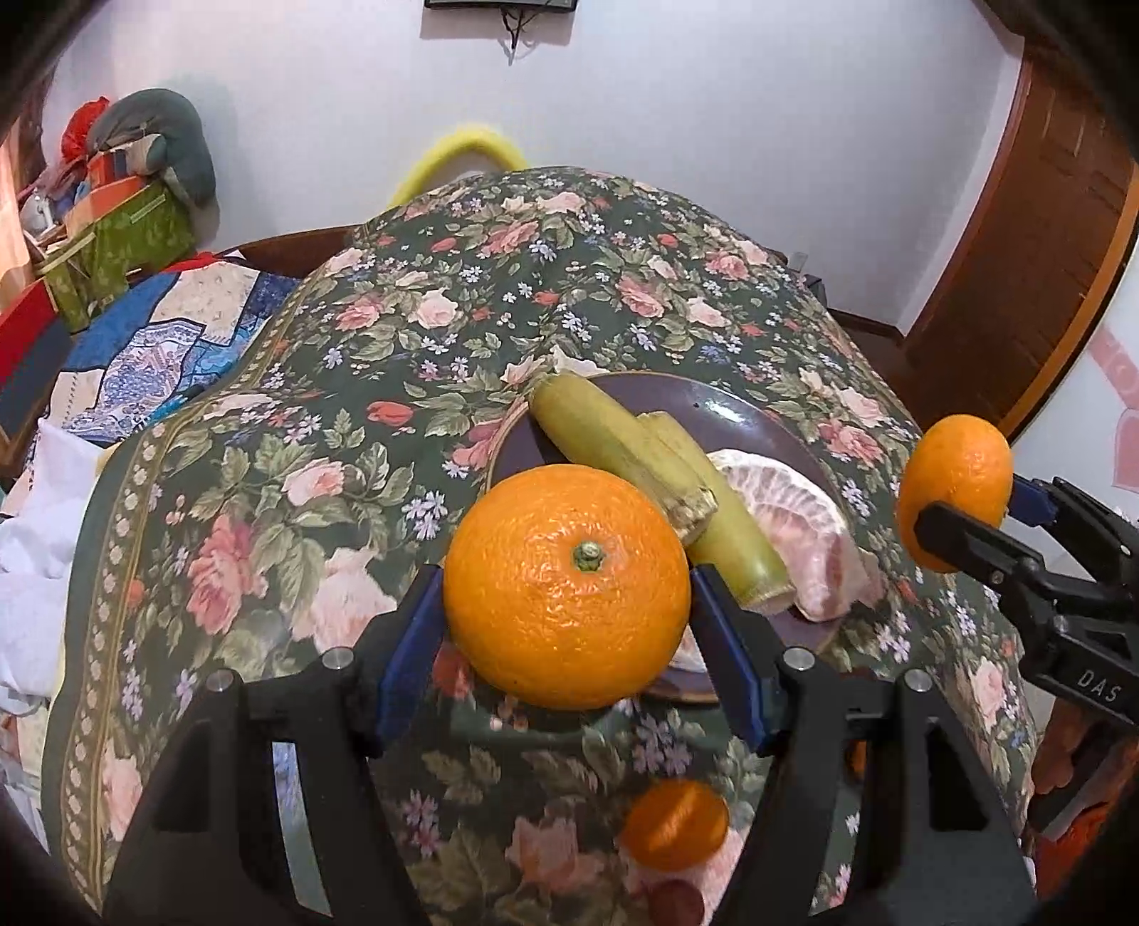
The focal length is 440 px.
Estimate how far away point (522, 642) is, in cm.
8.8
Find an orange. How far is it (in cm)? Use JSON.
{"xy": [567, 570], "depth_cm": 9.2}
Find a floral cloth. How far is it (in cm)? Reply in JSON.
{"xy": [247, 532], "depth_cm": 15.3}
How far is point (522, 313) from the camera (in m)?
0.33
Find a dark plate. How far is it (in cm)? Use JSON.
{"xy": [717, 419], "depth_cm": 25.8}
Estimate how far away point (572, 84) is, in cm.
90.9
